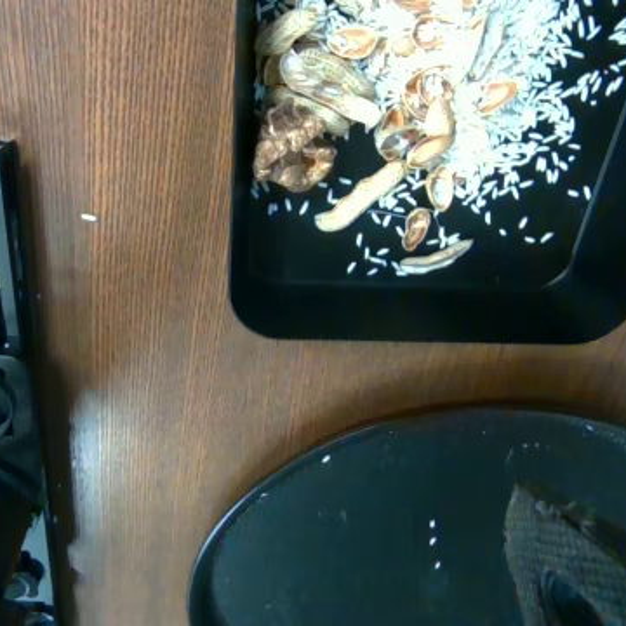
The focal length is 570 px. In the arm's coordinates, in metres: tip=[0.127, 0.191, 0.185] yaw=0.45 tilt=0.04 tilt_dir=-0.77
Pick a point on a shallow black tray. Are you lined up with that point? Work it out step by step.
Shallow black tray: at (553, 294)
Where the gripper would land: (229, 199)
Gap right in the image ≈ 0.168 m
Gap up in the image ≈ -0.051 m
Image right, in the arm's axes = (cos(yaw), sin(yaw)) = (cos(0.45), sin(0.45)) = (0.900, 0.435)
Image up, in the arm's axes = (-sin(yaw), cos(yaw)) = (-0.435, 0.900)
Move = gap right · image right + gap up · image up = 0.168 · (0.900, 0.435) + (-0.051) · (-0.435, 0.900) = (0.173, 0.027) m
Goal = tip + move = (0.127, 0.191) + (0.173, 0.027) = (0.300, 0.218) m
Length of the move = √(0.173² + 0.027²) = 0.175 m
Lined up (within 0.02 m)? 0.175 ≥ 0.02, so no
